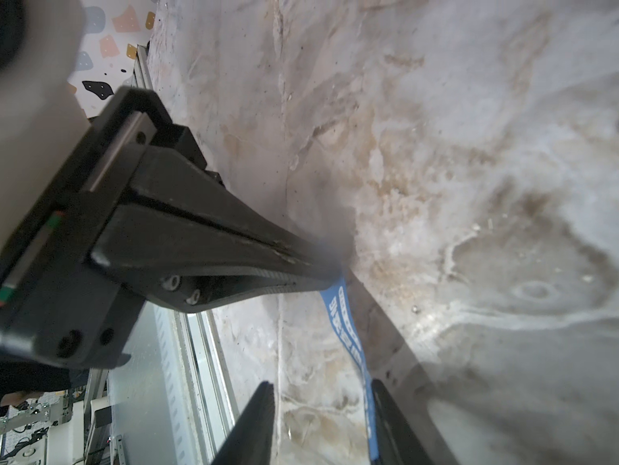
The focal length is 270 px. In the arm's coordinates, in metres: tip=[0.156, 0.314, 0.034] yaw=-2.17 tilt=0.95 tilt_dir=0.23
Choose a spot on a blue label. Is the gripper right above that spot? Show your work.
Blue label: pixel (335, 298)
Spot straight below the gripper: (359, 380)
Gap right in the image ~ -0.009 m
Gap up in the image ~ 0.030 m
Image right, in the arm's axes = (cos(yaw), sin(yaw)) = (cos(-2.17), sin(-2.17)) = (-0.564, -0.826)
Image up, in the arm's axes = (-sin(yaw), cos(yaw)) = (0.826, -0.564)
Move = gap right * image right + gap up * image up = -0.009 * (-0.564, -0.826) + 0.030 * (0.826, -0.564) = (0.030, -0.009) m
Target = tip + move = (0.156, 0.314) + (0.030, -0.009) = (0.186, 0.305) m
Distance to move = sqrt(0.030**2 + (-0.009)**2) = 0.031 m
Lined up (within 0.02 m)? 0.031 >= 0.02, so no
